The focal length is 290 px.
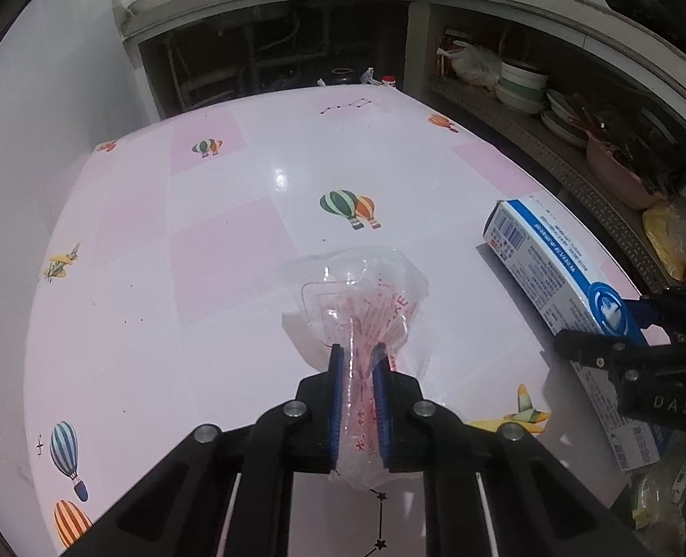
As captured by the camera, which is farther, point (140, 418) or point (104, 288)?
point (104, 288)

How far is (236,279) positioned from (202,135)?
0.257m

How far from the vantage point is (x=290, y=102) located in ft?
1.165

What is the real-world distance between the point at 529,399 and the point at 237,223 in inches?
9.02

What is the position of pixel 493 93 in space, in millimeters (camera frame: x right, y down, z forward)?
(471, -597, 687)

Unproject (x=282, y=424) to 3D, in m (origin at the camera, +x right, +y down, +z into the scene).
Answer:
(-0.017, 0.041, 0.072)

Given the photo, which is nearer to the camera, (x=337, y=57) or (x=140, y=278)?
(x=140, y=278)

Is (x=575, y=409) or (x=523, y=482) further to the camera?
(x=575, y=409)

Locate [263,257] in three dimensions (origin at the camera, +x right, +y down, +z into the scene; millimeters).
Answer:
(-53, -14, 188)

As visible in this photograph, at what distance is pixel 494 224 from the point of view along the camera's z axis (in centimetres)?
16.7

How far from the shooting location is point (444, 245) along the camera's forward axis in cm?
18.7

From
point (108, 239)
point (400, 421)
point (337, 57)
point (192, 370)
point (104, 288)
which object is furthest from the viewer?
point (337, 57)

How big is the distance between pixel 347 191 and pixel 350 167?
37 millimetres

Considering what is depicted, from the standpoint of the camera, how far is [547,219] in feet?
0.488

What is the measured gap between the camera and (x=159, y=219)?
21.9 cm

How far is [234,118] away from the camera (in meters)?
0.334

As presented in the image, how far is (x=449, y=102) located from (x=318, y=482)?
1.148m

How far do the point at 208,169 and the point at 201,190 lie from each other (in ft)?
0.126

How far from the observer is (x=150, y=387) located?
0.136m

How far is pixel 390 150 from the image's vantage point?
0.265m

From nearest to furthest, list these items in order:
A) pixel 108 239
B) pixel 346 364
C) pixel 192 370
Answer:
1. pixel 346 364
2. pixel 192 370
3. pixel 108 239

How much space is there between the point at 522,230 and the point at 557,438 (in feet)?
0.407

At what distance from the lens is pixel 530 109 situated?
23.36 inches
